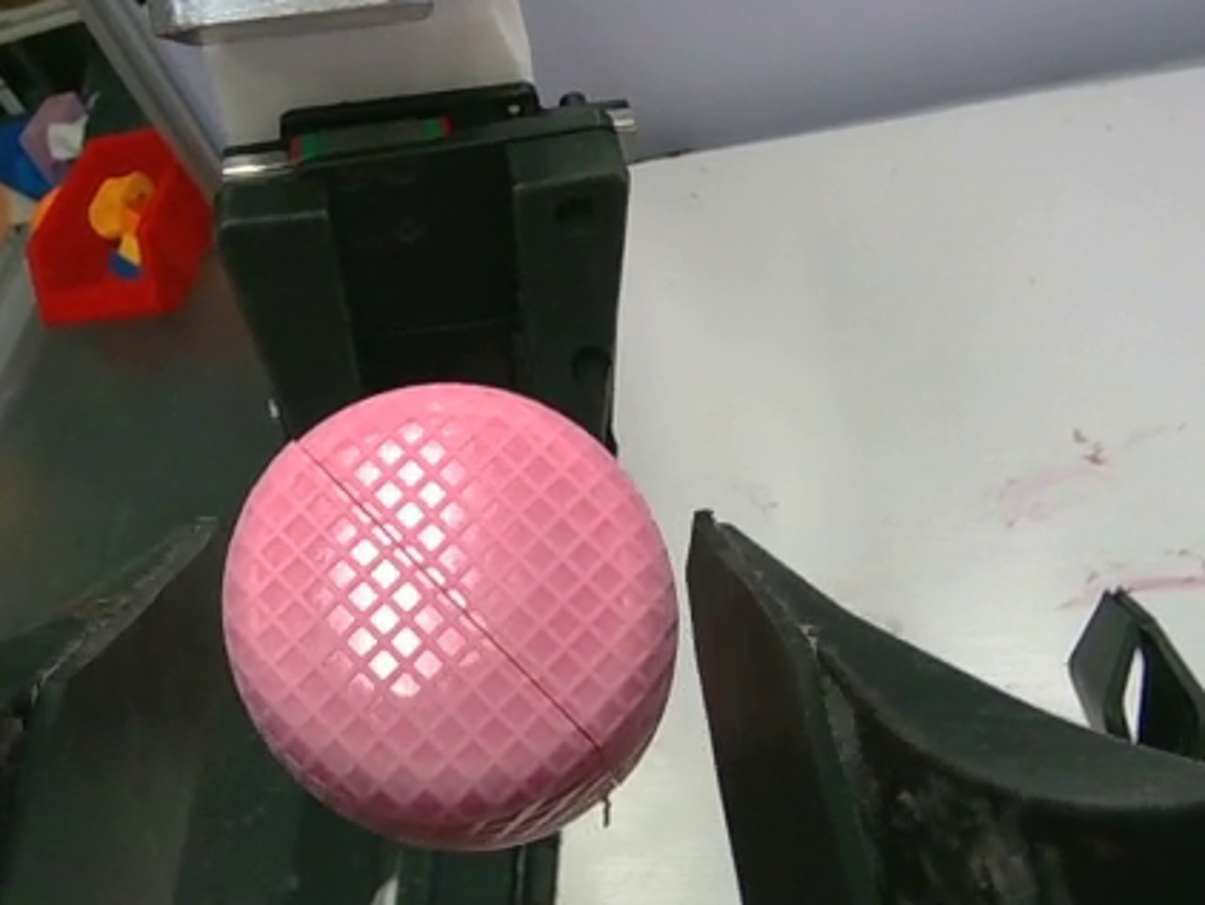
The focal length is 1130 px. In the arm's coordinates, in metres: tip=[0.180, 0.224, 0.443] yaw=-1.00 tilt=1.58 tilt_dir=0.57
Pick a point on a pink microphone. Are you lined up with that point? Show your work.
Pink microphone: pixel (455, 618)
Going straight down, the gripper lands: below the image
Error right in the image ≈ 0.007 m
Error up in the image ≈ -0.024 m (as if seen from straight overhead; perspective puts the point's pixel above the landing spot)
Image right, in the arm's axes = (cos(yaw), sin(yaw)) = (cos(-1.00), sin(-1.00)) = (0.540, -0.841)
Image up, in the arm's axes = (-sin(yaw), cos(yaw)) = (0.841, 0.540)
Move = error right * image right + error up * image up = 0.007 * (0.540, -0.841) + (-0.024) * (0.841, 0.540) = (-0.016, -0.019) m
New position = tip + move = (0.180, 0.224) + (-0.016, -0.019) = (0.164, 0.205) m
Length of the move = sqrt((-0.016)^2 + (-0.019)^2) = 0.025 m
Lined up (within 0.02 m)? 0.025 >= 0.02, so no
